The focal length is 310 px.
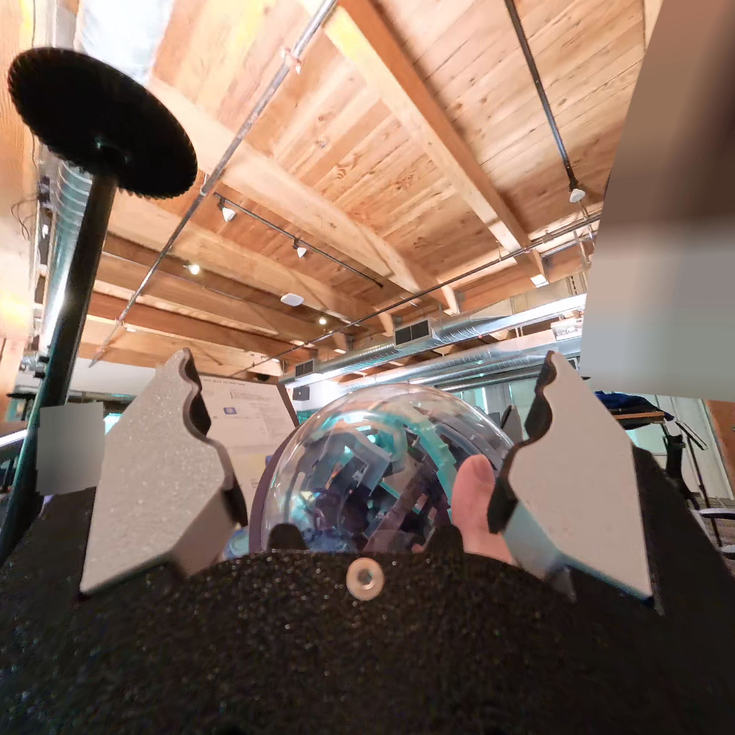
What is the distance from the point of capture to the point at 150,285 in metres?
3.993

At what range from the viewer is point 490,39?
1.913 meters

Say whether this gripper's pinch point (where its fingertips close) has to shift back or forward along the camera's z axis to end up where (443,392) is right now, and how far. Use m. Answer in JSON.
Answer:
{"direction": "forward", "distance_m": 0.041}

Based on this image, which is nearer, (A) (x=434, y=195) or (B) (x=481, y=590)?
(B) (x=481, y=590)

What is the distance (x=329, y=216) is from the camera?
3042 mm

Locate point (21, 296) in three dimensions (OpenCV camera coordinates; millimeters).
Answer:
(-3943, -814, 3516)

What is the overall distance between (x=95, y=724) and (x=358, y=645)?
0.032 m

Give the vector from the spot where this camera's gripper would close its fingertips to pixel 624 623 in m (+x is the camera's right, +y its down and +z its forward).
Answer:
(0.040, 0.055, -0.104)

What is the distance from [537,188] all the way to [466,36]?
156.1 cm

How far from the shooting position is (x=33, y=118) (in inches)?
31.47

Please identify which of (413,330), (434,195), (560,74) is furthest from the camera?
(413,330)

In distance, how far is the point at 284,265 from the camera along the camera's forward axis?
408.2cm

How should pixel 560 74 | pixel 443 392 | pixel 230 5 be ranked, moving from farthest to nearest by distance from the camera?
pixel 560 74, pixel 230 5, pixel 443 392

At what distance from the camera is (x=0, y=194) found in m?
2.209

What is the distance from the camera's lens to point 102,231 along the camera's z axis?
0.808 metres

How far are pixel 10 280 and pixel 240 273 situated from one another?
2269mm

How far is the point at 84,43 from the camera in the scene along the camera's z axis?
1.276 metres

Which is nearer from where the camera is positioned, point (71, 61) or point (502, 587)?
point (502, 587)

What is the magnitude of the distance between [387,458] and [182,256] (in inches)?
151.03

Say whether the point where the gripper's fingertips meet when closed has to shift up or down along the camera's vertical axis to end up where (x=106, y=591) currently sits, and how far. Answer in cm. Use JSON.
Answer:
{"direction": "down", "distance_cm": 5.2}

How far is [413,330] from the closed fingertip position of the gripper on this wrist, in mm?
4584

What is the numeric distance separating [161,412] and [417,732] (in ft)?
0.290

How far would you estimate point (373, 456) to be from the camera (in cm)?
15.9

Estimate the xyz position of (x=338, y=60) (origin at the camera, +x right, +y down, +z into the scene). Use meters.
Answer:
(-0.184, -1.977, 1.987)

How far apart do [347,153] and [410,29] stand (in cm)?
89.2

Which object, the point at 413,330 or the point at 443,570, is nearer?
the point at 443,570

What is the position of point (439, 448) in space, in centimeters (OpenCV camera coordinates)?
(3.8, 4.2, 16.0)
